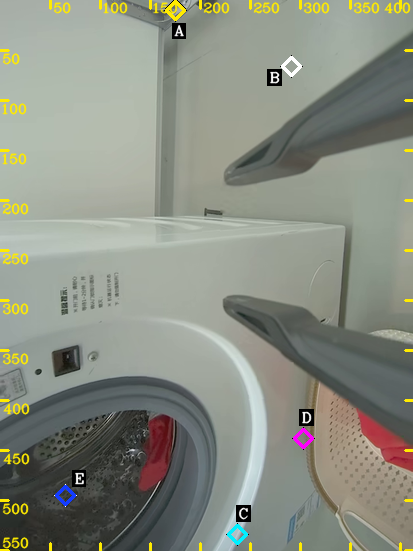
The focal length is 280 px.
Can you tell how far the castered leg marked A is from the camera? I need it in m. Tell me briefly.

Maybe 0.691 metres.

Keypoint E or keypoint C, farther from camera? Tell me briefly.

keypoint E

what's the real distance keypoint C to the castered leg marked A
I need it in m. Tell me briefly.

It comes to 1.111 metres.

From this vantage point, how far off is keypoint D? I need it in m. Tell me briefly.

0.468 metres from the camera.

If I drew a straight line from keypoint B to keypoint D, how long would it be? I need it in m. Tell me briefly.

I get 0.672 metres.

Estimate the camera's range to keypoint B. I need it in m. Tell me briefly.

Somewhere near 0.523 metres.

